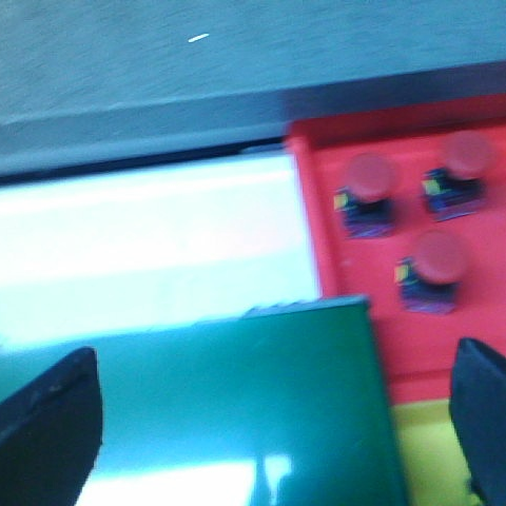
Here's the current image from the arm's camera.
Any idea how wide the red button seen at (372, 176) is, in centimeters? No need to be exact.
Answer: It measures about 4 centimeters.
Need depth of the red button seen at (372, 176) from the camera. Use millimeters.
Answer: 362 millimeters.
